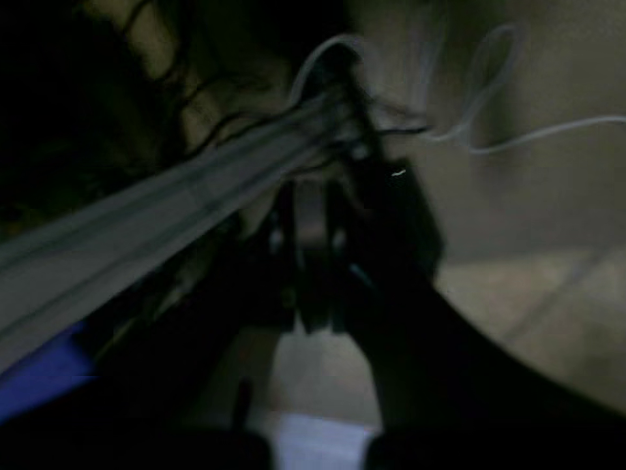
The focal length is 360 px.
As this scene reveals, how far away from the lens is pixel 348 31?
33.5 cm

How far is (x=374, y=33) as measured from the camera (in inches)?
13.11

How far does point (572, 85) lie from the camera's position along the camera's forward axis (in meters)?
0.338

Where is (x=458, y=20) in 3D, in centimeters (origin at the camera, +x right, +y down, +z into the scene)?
(13.5, -19.8, 32.5)

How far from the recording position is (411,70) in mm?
344

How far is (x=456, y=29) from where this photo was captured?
329 millimetres

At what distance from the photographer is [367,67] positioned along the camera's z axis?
1.143ft

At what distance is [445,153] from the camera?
1.390ft

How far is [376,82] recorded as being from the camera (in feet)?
1.168

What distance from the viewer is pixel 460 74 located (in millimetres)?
348
